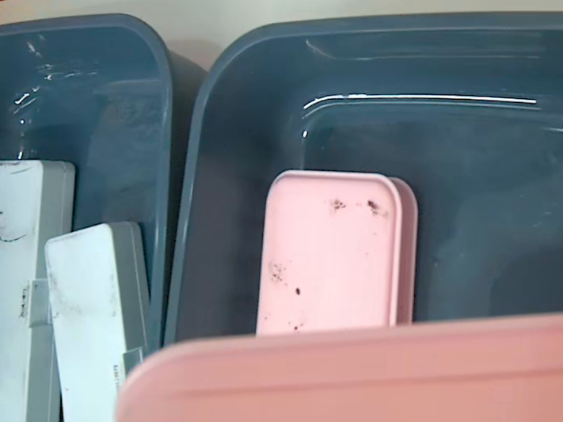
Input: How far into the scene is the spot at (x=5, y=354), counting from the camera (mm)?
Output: The depth is 468 millimeters.
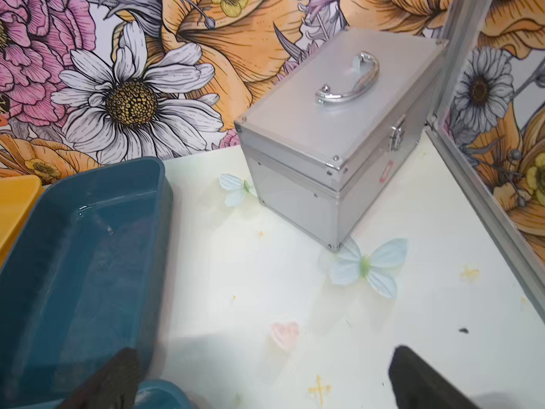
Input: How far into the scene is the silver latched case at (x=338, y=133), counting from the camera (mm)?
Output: The depth is 286 millimeters.
